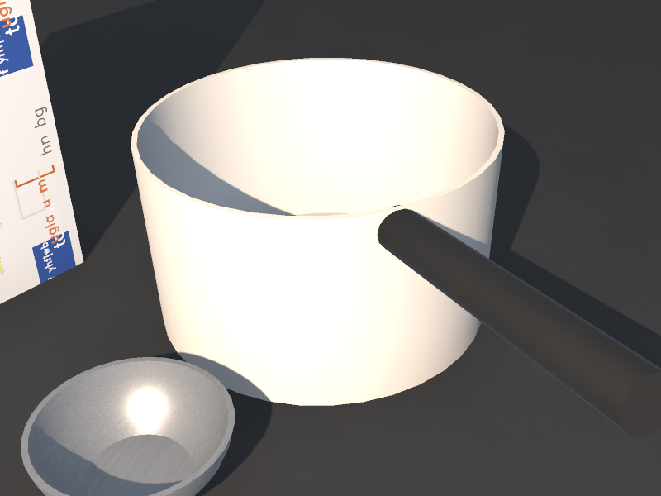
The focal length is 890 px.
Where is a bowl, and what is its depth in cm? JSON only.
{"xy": [130, 431], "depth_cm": 44.4}
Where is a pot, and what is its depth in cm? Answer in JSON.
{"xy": [343, 272], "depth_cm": 41.7}
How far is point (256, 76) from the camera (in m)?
0.562
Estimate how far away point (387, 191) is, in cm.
60.2
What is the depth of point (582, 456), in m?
0.431
